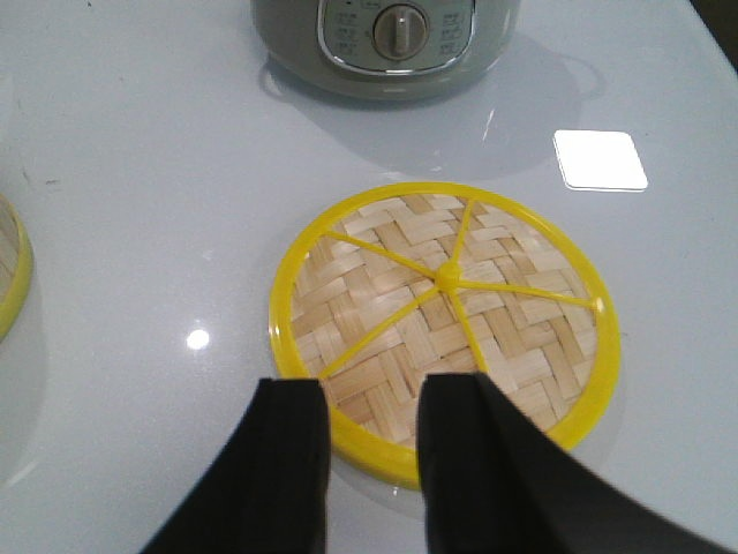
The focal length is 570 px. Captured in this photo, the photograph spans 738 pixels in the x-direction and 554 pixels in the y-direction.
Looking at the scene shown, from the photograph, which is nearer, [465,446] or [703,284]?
[465,446]

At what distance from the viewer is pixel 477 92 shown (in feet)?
1.745

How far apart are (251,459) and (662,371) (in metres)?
0.345

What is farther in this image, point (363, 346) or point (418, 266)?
point (418, 266)

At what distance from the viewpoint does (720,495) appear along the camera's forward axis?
1.035 ft

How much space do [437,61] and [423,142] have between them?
6.6 centimetres

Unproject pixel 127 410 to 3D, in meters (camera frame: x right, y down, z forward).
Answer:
(-0.138, 0.085, 0.330)

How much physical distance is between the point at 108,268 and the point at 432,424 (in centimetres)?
34.8

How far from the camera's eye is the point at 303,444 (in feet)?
0.293

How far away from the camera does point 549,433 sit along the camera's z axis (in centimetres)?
31.0

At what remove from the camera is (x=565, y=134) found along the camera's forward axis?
500mm

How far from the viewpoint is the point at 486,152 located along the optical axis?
481mm

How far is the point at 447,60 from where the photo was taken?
0.458 m

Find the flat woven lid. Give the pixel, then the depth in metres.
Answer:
(444, 324), 0.331 metres

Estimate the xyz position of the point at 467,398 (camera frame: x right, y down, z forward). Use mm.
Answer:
(19, 25, 106)

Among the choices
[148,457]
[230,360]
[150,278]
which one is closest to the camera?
[148,457]

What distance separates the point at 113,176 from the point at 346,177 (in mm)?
181

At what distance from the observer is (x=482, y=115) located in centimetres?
51.1
